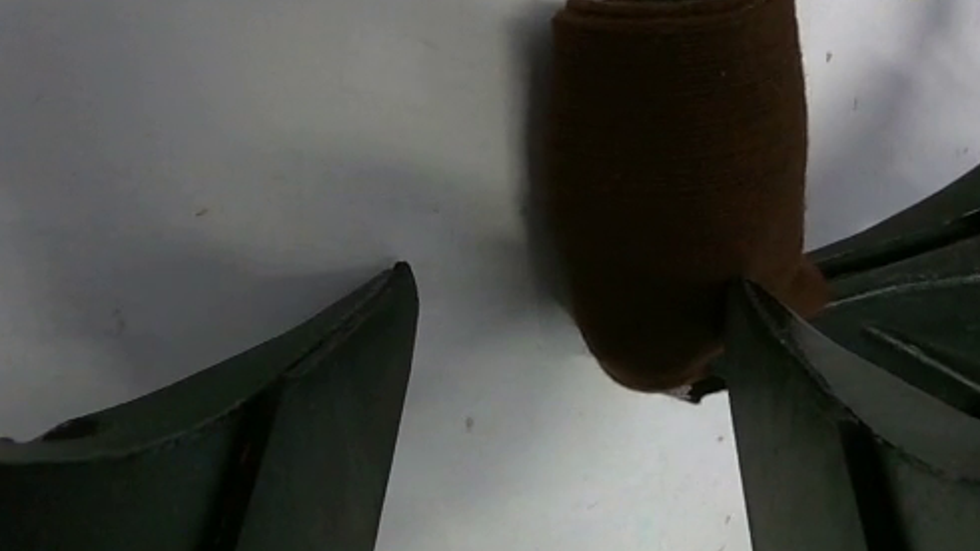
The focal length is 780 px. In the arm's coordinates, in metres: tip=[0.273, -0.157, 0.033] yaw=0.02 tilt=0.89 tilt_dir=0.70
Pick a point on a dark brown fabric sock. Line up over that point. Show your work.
Dark brown fabric sock: at (675, 132)
Spot straight below the gripper: (493, 250)
Gap right in the image ≈ 0.017 m
Gap up in the image ≈ 0.031 m
Image right, in the arm's axes = (cos(yaw), sin(yaw)) = (cos(0.02), sin(0.02)) = (1.000, 0.020)
Image up, in the arm's axes = (-sin(yaw), cos(yaw)) = (-0.020, 1.000)
Move = gap right × image right + gap up × image up = 0.017 × (1.000, 0.020) + 0.031 × (-0.020, 1.000) = (0.016, 0.031) m
Target = tip + move = (0.273, -0.157) + (0.016, 0.031) = (0.289, -0.126) m
Distance to move = √(0.016² + 0.031²) = 0.035 m
Already lined up (within 0.02 m)? 0.035 ≥ 0.02, so no
